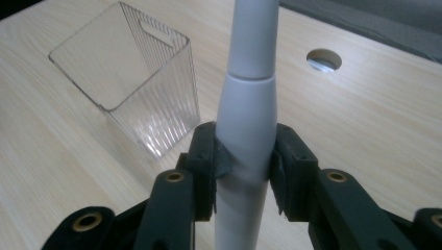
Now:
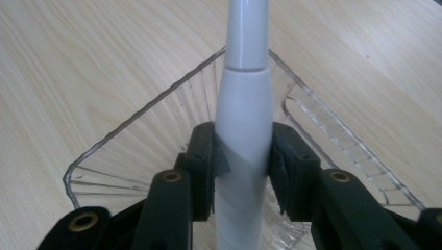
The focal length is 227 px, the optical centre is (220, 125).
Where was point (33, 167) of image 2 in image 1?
[31, 121]
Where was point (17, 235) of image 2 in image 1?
[19, 156]
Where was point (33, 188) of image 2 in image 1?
[31, 131]
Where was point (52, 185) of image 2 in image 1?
[43, 128]
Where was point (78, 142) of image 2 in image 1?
[60, 105]
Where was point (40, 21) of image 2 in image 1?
[39, 53]
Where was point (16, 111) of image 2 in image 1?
[22, 97]
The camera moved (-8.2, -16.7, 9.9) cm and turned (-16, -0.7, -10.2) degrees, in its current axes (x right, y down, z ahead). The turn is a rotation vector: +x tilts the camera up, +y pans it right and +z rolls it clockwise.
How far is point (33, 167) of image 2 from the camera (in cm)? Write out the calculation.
In image 1: (31, 121)
Lens distortion: small
With the camera's turn undone = (31, 121) rotated by (16, 0.7, 10.2) degrees = (33, 20)
Parallax in y = 20 - 167 = -147 px
Pixels from centre = 20 - 125 = -105 px
Depth = (focal length · move down - pixels from centre · move ahead) / parallax = (227 · (-16.7) - (-105) · 9.9) / (-147) = (-3790.9 - (-1039.5)) / (-147) = -2751.4 / (-147) = 18.7 cm
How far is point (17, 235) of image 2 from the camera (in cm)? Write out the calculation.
In image 1: (19, 156)
Lens distortion: small
With the camera's turn undone = (19, 156) rotated by (16, 0.7, 10.2) degrees = (23, 56)
Parallax in y = 56 - 235 = -179 px
Pixels from centre = 56 - 125 = -69 px
Depth = (focal length · move down - pixels from centre · move ahead) / parallax = (227 · (-16.7) - (-69) · 9.9) / (-179) = (-3790.9 - (-683.1)) / (-179) = -3107.8 / (-179) = 17.4 cm
